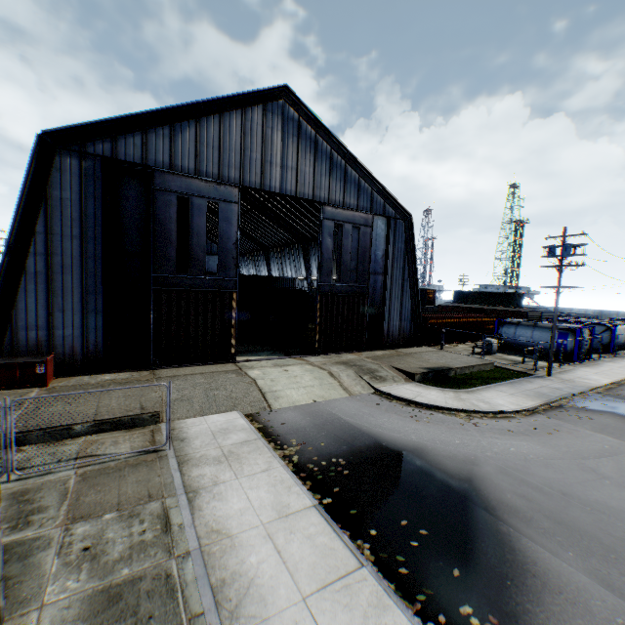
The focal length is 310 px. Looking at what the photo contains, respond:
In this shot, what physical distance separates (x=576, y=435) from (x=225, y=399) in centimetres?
1463

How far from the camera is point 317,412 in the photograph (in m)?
13.8

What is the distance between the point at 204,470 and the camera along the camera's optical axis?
348 inches

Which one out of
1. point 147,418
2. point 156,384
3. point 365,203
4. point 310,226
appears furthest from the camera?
point 310,226

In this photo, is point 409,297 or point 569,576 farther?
point 409,297

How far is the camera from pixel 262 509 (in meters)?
7.40

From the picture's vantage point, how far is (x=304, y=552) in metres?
6.25

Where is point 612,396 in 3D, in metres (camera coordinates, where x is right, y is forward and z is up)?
(17.24, 17.94, -4.85)

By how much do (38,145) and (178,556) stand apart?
16.9 m

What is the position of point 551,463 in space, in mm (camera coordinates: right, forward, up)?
(7963, 10422, -5032)

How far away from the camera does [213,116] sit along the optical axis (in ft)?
57.1

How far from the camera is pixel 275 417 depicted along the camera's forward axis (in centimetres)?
1307

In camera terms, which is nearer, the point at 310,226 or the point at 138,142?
the point at 138,142

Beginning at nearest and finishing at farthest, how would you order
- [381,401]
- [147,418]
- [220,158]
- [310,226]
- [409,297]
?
[147,418]
[381,401]
[220,158]
[409,297]
[310,226]

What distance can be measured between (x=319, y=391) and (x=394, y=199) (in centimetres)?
1650

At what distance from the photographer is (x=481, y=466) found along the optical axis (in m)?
10.1

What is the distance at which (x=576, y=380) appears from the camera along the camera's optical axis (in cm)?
2047

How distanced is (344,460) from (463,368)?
14.1 meters

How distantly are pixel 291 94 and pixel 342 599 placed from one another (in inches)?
915

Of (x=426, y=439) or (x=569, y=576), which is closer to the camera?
(x=569, y=576)

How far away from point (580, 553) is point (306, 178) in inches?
815

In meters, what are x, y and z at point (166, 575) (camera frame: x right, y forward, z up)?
(-2.63, 5.63, -4.74)

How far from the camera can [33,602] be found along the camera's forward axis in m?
5.07
